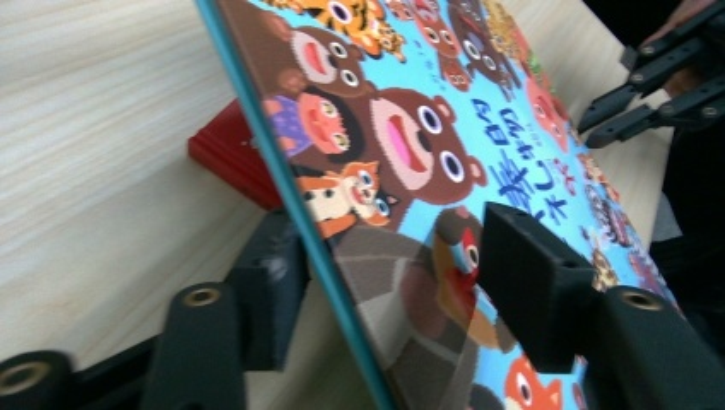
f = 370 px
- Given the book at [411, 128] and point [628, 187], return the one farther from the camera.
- Point [628, 187].
